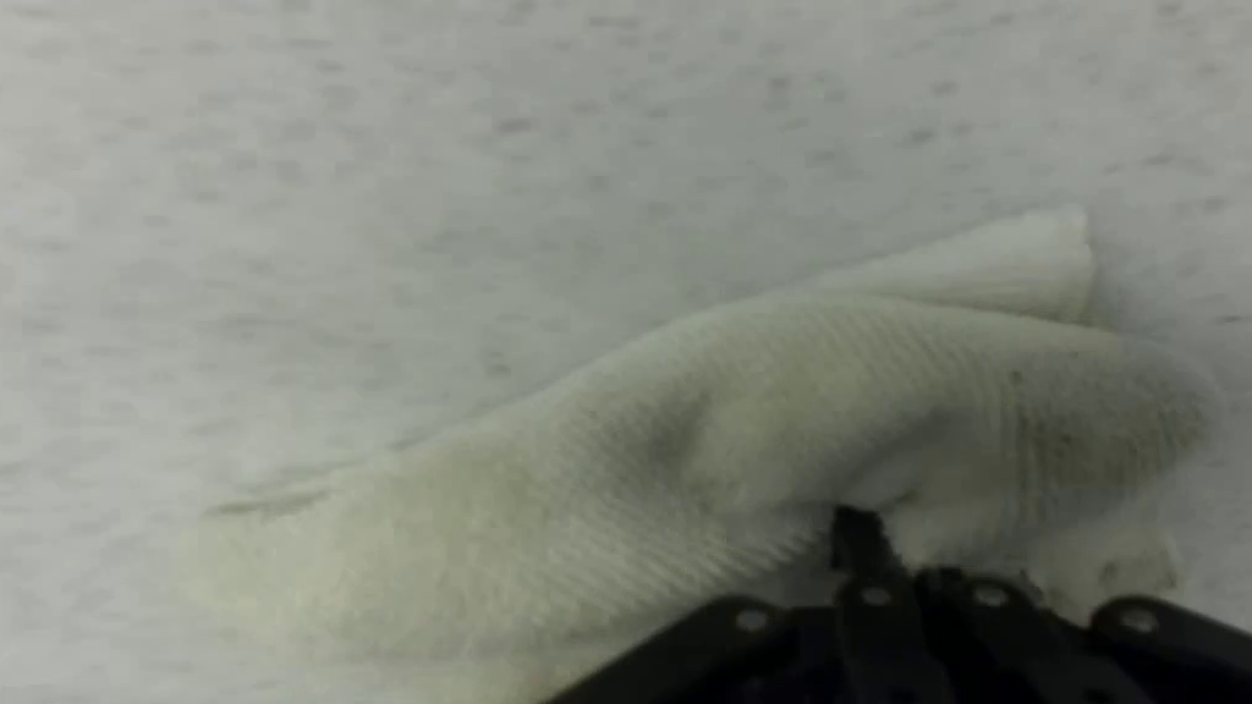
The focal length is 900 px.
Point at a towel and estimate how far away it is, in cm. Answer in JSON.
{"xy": [899, 389], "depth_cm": 14.5}
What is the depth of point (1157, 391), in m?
0.155
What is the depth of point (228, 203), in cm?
13.3
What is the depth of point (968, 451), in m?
0.153
